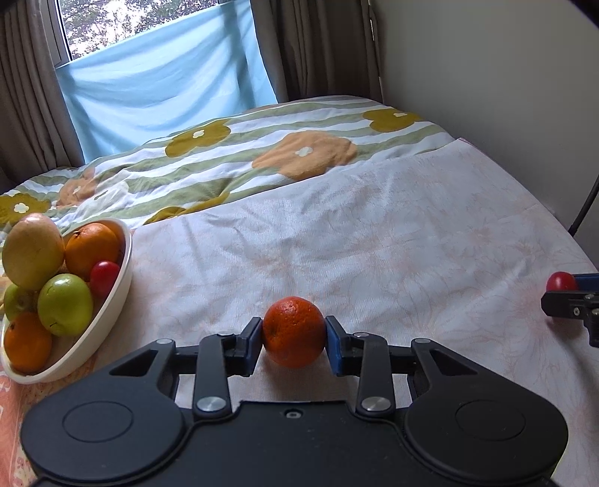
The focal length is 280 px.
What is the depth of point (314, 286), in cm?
19.9
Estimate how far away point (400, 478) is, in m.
0.037
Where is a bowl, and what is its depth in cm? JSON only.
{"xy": [69, 354], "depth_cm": 14.1}
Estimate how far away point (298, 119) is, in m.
0.920
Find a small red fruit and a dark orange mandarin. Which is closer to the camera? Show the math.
Small red fruit: pixel (105, 272), depth ≈ 19.9 cm
Dark orange mandarin: pixel (294, 328), depth ≈ 13.3 cm
Compare the depths: 13.3 < 19.9
Closer: dark orange mandarin
